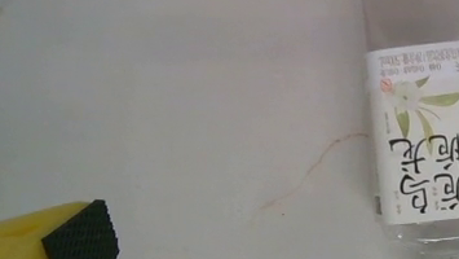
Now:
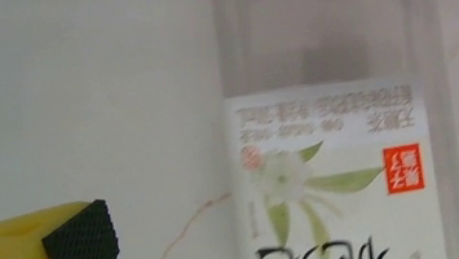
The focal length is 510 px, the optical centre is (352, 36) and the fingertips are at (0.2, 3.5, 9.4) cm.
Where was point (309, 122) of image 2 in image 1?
[421, 64]
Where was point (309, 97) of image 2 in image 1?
[421, 51]
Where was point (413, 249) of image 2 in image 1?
out of view
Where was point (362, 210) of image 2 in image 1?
[453, 116]
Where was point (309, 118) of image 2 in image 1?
[421, 62]
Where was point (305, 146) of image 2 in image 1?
[419, 79]
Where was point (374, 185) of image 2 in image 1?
out of view
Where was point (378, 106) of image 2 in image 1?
out of view
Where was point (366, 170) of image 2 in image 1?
[455, 93]
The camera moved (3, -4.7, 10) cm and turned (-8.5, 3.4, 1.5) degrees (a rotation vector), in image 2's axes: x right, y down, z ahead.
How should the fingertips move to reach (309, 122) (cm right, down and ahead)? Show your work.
Same point in image 1: (421, 64)
Lens distortion: small
Corrected for the turn = (421, 64) rotated by (8.5, -3.4, -1.5) degrees = (390, -13)
Shift in y = -13 − 122 = -135 px
Pixels from centre = -13 − 36 = -49 px
Depth = (focal length × move down − pixels from centre × move ahead) / shift = (510 × (-4.7) − (-49) × 10) / (-135) = (-2397 − (-490)) / (-135) = -1907 / (-135) = 14.1 cm
Right of the camera = (x − centre x) × depth / focal length = (309 − 352) × 14.1 / 510 = -1.2 cm
Down from the camera = (y − centre y) × depth / focal length = (122 − 36) × 14.1 / 510 = 2.4 cm
From the fingertips = (right, down, depth) − fingertips = (-1.2, 2.4, 14.1) − (0.2, 3.5, 9.4) = (-1.4, -1.1, 4.7) cm
Between the fingers? no
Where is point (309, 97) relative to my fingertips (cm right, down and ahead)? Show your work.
Same point in image 1: (421, 51)
Lens distortion: small
Corrected for the turn = (421, 51) rotated by (8.5, -3.4, -1.5) degrees = (390, -26)
Shift in y = -26 − 97 = -123 px
Pixels from centre = -26 − 36 = -62 px
Depth = (focal length × move down − pixels from centre × move ahead) / shift = (510 × (-4.7) − (-62) × 10) / (-123) = (-2397 − (-620)) / (-123) = -1777 / (-123) = 14.4 cm
Right of the camera = (x − centre x) × depth / focal length = (309 − 352) × 14.4 / 510 = -1.2 cm
Down from the camera = (y − centre y) × depth / focal length = (97 − 36) × 14.4 / 510 = 1.7 cm
From the fingertips = (right, down, depth) − fingertips = (-1.2, 1.7, 14.4) − (0.2, 3.5, 9.4) = (-1.4, -1.8, 5.0) cm
Between the fingers? no
